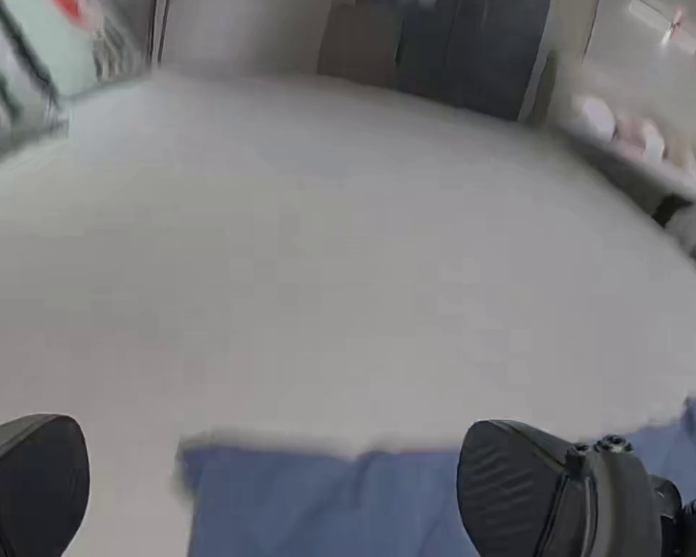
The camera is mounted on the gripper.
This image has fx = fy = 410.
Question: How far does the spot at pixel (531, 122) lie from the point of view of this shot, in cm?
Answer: 293.2 centimetres

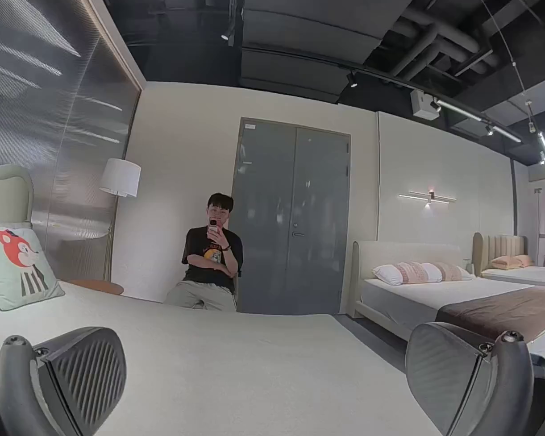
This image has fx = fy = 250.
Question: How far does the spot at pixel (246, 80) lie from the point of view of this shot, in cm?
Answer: 284.4 centimetres

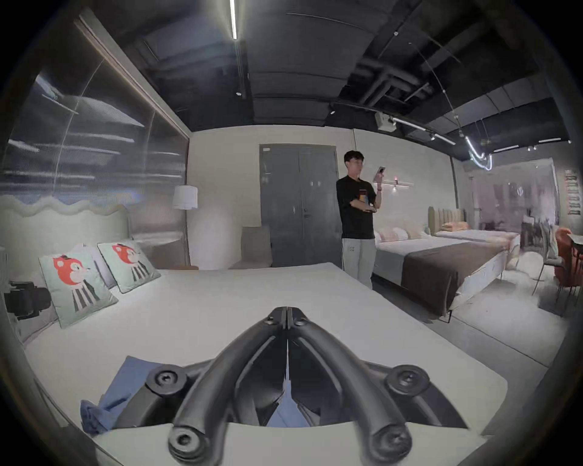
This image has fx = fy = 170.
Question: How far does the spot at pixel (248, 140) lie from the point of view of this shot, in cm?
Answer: 280.1 centimetres

